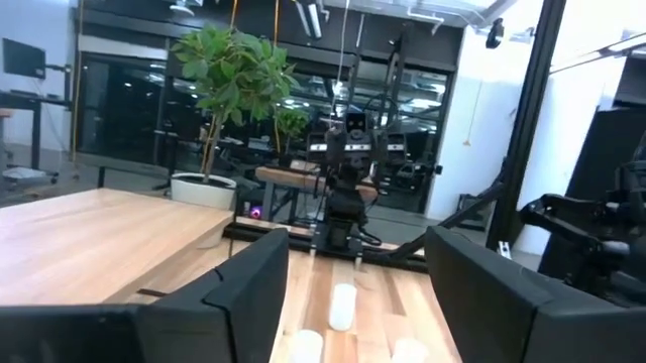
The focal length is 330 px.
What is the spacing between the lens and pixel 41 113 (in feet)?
11.338

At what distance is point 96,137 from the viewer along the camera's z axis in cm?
403.7

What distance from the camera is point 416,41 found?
161.08 inches

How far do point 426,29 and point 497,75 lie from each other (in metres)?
1.031

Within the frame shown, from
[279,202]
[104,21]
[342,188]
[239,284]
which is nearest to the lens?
[239,284]

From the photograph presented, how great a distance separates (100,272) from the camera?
0.236 meters

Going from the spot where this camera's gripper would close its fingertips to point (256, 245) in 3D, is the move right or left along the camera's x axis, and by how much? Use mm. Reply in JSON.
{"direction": "left", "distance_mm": 29}

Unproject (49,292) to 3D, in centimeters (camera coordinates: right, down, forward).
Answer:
(-17.2, 6.7, 20.2)

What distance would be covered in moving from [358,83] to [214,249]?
3.637m

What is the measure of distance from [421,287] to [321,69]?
3.750m

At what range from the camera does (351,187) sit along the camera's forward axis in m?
0.721

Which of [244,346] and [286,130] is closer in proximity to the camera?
[244,346]

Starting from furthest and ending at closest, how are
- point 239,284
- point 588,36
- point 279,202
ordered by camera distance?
1. point 588,36
2. point 279,202
3. point 239,284

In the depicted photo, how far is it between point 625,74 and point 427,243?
433.4 cm

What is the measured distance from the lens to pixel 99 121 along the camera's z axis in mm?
4021

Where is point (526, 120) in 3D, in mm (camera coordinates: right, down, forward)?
(432, -139, 700)

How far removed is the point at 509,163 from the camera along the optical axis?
729 mm

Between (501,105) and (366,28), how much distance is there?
1.890 m

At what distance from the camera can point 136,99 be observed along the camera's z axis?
402.8cm

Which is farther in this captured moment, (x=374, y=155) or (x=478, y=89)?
(x=478, y=89)

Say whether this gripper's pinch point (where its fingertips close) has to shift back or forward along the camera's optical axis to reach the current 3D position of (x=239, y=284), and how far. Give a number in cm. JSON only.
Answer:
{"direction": "back", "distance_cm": 4.3}

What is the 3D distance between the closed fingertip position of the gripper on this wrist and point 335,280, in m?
0.556

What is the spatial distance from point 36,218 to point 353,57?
13.359ft

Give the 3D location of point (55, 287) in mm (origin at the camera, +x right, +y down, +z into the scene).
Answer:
(-175, 67, 209)

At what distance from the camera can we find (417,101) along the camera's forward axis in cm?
409.9

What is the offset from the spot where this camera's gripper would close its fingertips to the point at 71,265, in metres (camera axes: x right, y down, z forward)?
(-0.199, 0.041, 0.129)

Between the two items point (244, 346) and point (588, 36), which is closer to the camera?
point (244, 346)
